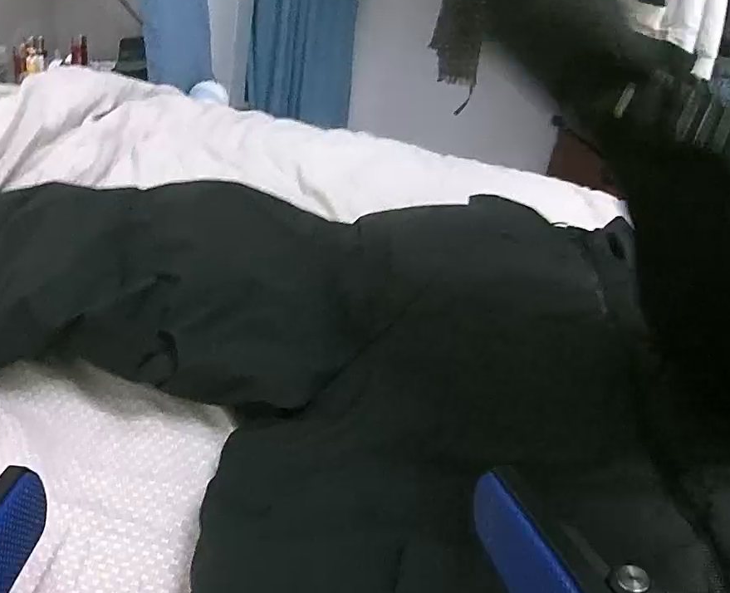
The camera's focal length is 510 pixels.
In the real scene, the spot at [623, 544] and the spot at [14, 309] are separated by 366 mm, point to point.
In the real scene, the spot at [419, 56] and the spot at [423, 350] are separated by 2018 mm, point to point.
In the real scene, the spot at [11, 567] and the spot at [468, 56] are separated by 1448 mm, point to point.
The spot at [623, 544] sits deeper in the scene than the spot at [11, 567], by 157 mm.
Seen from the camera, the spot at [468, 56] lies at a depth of 1281 mm.
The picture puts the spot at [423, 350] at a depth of 341 mm.
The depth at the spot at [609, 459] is 290 mm.
